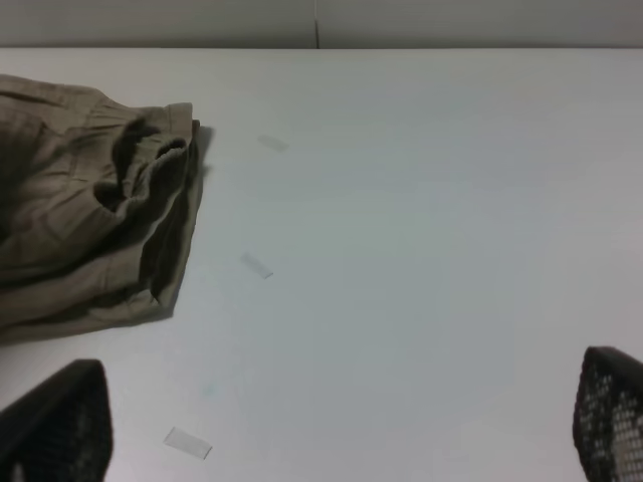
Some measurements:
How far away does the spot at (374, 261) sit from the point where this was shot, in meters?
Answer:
Roughly 0.495 m from the viewpoint.
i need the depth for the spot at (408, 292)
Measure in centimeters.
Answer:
47.4 cm, roughly.
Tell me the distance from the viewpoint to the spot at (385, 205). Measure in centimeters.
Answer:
Somewhere near 53.6 cm.
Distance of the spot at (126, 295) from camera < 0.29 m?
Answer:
no
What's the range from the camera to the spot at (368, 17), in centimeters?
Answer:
Somewhere near 68.1 cm.
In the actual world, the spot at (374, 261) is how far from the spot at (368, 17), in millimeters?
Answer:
I'd say 323 mm.
